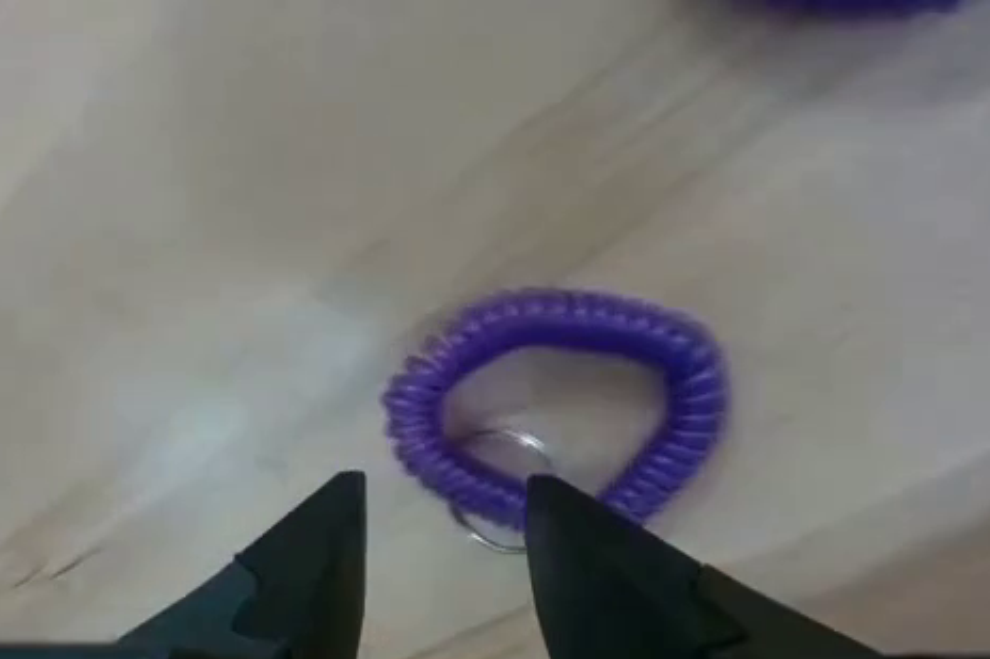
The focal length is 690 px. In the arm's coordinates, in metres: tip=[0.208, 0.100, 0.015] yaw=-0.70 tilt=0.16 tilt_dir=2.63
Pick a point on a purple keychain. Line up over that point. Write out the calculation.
Purple keychain: at (557, 423)
Going straight down, the gripper lands at: (465, 473)
Offset right in the image ≈ 0.015 m
Offset up in the image ≈ 0.007 m
Image right, in the arm's axes = (cos(yaw), sin(yaw)) = (cos(-0.70), sin(-0.70)) = (0.765, -0.644)
Image up, in the arm's axes = (-sin(yaw), cos(yaw)) = (0.644, 0.765)
Move = offset right * image right + offset up * image up = 0.015 * (0.765, -0.644) + 0.007 * (0.644, 0.765) = (0.016, -0.004) m
Goal = tip + move = (0.208, 0.100) + (0.016, -0.004) = (0.224, 0.096) m
Distance to move = sqrt(0.016^2 + (-0.004)^2) = 0.016 m
Lined up before moving (within 0.02 m)? 0.016 < 0.02, so yes
